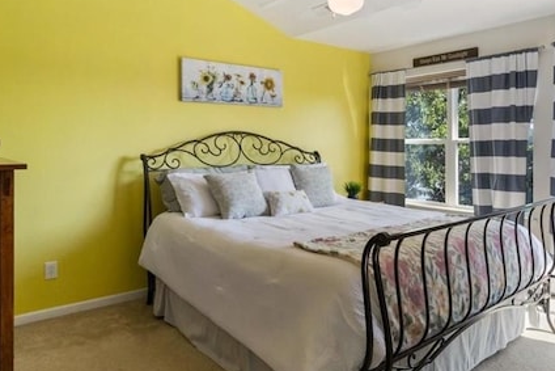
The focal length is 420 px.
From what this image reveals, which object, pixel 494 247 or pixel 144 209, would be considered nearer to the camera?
pixel 494 247

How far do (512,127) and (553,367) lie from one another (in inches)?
81.1

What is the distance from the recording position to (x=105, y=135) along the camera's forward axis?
3213 mm

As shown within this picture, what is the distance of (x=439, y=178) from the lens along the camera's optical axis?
447 centimetres

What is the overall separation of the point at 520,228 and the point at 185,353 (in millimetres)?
2149

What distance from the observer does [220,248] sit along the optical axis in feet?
7.84

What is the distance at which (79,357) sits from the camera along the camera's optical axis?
2.58m

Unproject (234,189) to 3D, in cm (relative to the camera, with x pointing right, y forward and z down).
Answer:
(-32, 316, 2)

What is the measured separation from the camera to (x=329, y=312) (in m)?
1.66

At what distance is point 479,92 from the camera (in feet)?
12.6

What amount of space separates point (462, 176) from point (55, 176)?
3707mm

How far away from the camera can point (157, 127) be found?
3.46m

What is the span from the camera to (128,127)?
331 cm

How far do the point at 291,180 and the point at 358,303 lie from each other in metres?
2.12

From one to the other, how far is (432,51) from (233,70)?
2.13 metres

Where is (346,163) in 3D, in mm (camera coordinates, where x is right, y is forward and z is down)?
(803, 4858, -267)

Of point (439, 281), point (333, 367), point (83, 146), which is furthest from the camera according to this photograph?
point (83, 146)

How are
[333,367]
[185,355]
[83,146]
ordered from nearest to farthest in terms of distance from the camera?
[333,367] < [185,355] < [83,146]

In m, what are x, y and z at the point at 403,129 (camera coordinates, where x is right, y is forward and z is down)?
(1.42, 4.63, -0.64)

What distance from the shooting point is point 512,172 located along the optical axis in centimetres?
367

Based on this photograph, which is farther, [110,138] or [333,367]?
[110,138]

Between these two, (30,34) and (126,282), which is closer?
(30,34)

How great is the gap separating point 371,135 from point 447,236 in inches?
128
